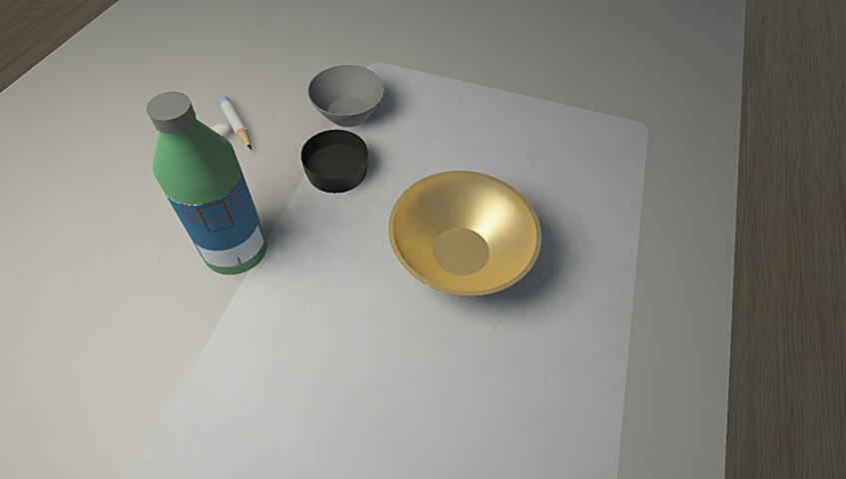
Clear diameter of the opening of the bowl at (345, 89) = 0.085 metres
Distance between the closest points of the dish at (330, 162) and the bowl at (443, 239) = 0.067 metres
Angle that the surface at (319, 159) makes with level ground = 0 degrees
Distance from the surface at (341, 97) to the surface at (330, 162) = 0.109 metres
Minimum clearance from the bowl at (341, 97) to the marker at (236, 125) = 0.081 metres
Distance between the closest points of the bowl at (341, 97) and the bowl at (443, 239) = 0.122 metres
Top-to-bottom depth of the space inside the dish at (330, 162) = 0.021 metres
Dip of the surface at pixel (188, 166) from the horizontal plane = 63 degrees
